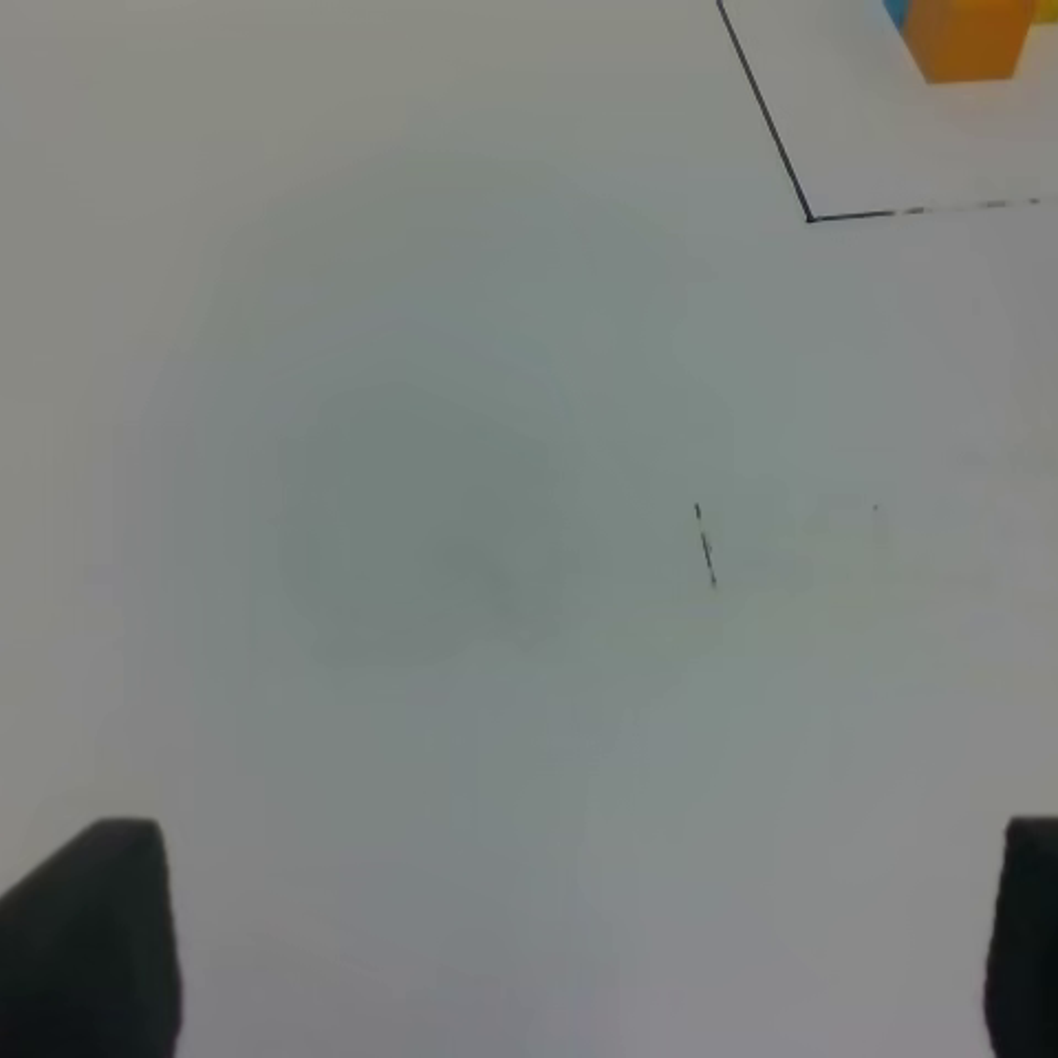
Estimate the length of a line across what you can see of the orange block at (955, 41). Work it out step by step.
Actual size ≈ 5.0 cm
Edges: (907, 41), (1023, 41)
Size in the image = 1023 − 907 = 116 px
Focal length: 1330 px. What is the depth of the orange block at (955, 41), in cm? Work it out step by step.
Depth = focal length × actual size ÷ size in the image = 1330 × 5.0 ÷ 116 = 57.3 cm
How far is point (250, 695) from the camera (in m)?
0.40
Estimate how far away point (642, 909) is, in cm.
36.5
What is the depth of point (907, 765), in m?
0.40
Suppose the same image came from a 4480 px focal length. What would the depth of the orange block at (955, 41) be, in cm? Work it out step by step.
Depth = focal length × actual size ÷ size in the image = 4480 × 5.0 ÷ 116 = 193.1 cm
